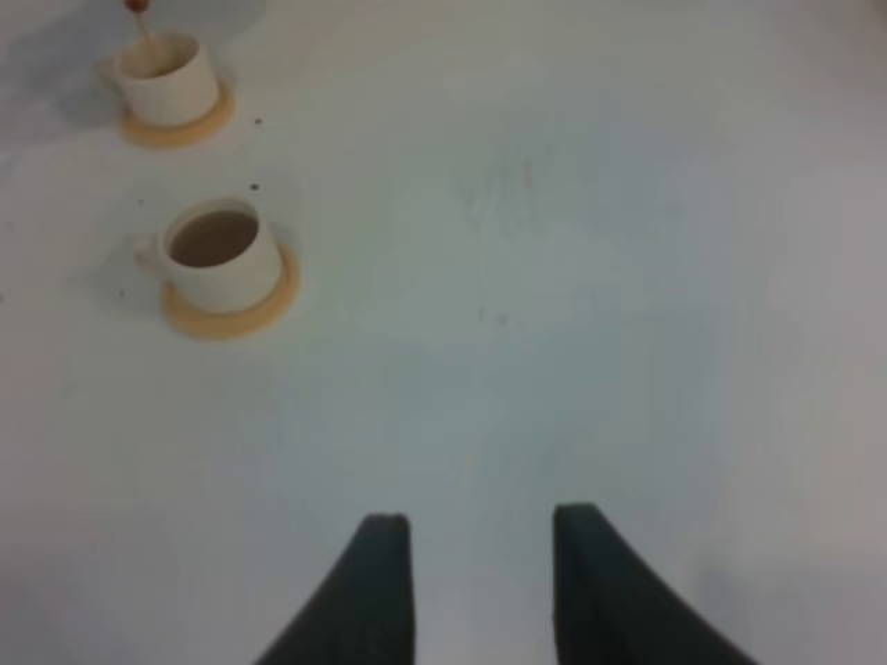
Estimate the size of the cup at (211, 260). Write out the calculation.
Physical span ≈ 6.4 cm
Endpoints: (184, 212), (241, 311)
Span in pixels = √((241 - 184)² + (311 - 212)²) = 114 px
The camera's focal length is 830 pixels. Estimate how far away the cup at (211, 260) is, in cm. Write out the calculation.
Depth = focal length × physical span / span in pixels = 830 × 6.4 / 114 = 46.6 cm
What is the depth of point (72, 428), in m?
0.438
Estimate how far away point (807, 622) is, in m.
0.350
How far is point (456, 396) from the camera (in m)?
0.431
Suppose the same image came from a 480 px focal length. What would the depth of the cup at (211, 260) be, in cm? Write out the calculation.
Depth = focal length × physical span / span in pixels = 480 × 6.4 / 114 = 26.9 cm
